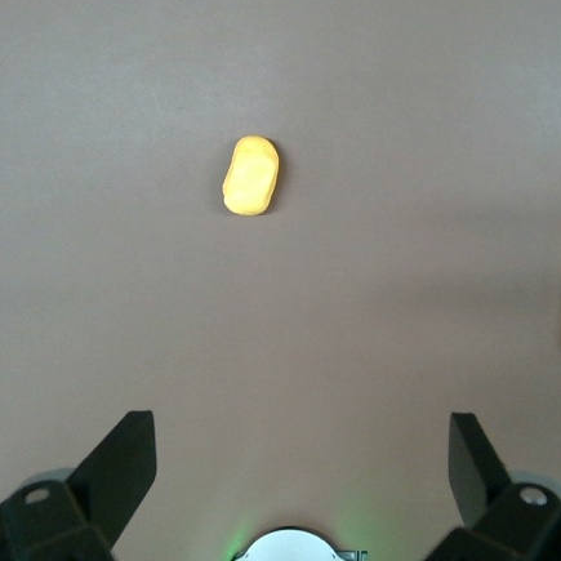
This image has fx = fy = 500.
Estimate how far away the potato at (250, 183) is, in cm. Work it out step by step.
Real span ≈ 9.0 cm
Edges: (241, 214), (264, 139)
Span in the image = √((264 - 241)² + (214 - 139)²) = 78 px
Depth = focal length × real span / span in the image = 500 × 9.0 / 78 = 57.7 cm
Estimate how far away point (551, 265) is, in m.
0.624
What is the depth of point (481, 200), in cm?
61.0
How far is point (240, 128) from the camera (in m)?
0.602
